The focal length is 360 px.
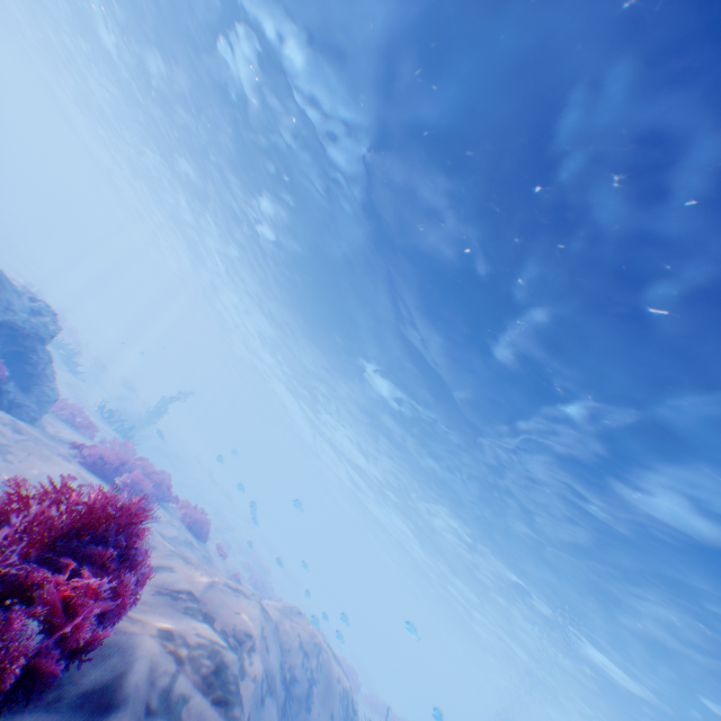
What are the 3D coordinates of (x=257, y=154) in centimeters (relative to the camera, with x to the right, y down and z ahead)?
(-482, -961, 1684)

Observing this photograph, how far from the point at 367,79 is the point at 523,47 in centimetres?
457

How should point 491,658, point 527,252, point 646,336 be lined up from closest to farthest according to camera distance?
point 646,336 < point 527,252 < point 491,658

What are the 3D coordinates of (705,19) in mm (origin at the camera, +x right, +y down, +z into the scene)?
(4965, -4900, 5184)

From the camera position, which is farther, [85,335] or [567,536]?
[85,335]

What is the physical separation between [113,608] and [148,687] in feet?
1.40

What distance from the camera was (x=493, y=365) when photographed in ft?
42.4

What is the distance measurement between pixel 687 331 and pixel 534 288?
338cm

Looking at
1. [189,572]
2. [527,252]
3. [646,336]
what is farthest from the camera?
[527,252]

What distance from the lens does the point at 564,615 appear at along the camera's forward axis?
20.8 metres

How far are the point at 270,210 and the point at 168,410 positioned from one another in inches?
769

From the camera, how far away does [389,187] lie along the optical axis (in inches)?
462

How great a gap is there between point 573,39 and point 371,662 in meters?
87.6

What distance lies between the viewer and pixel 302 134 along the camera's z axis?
13516 millimetres

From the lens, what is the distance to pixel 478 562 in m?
27.1

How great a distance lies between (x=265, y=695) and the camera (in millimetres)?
4559

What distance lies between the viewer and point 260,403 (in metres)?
72.2

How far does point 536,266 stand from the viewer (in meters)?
9.41

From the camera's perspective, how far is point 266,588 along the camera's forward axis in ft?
72.3

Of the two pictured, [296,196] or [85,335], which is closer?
[296,196]

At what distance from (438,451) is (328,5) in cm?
1922

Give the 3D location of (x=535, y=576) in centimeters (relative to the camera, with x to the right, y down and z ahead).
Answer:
(1005, 1238, 2069)

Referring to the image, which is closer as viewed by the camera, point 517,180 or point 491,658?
point 517,180
